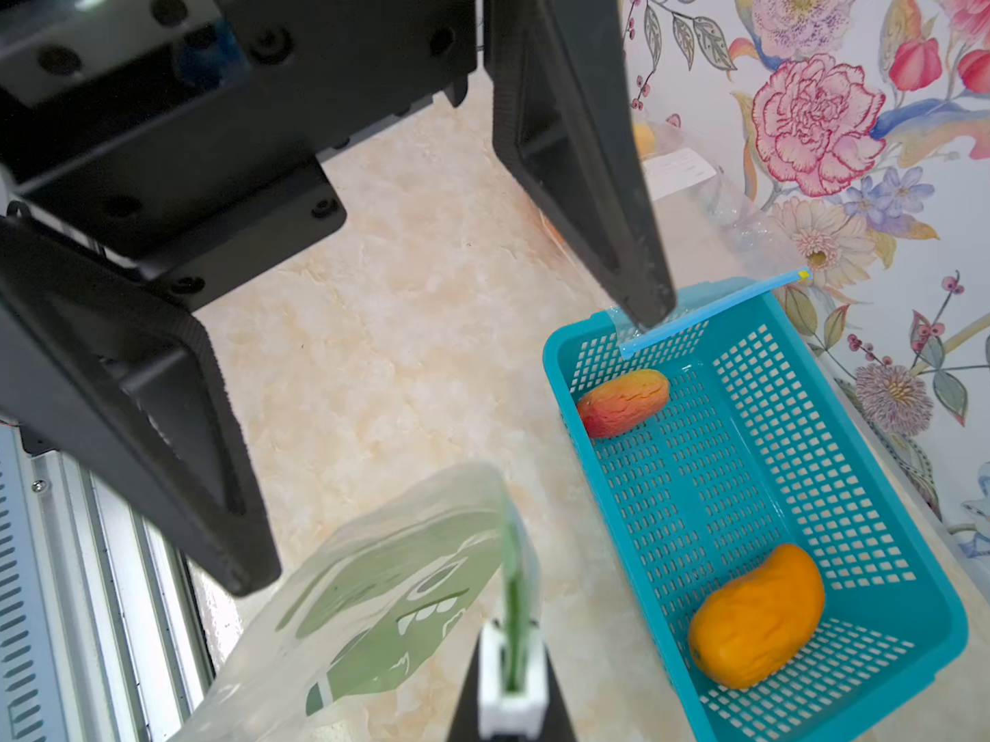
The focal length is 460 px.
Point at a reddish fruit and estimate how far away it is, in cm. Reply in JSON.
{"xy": [623, 402], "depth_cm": 46.2}
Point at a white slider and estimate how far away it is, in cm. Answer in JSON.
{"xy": [512, 682], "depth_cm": 7.6}
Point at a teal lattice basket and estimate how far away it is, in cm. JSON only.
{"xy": [943, 624], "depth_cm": 38.4}
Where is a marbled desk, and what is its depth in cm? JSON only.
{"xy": [409, 320], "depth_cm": 52.3}
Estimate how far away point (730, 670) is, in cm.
38.3
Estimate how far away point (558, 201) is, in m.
0.123
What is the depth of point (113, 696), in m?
0.361
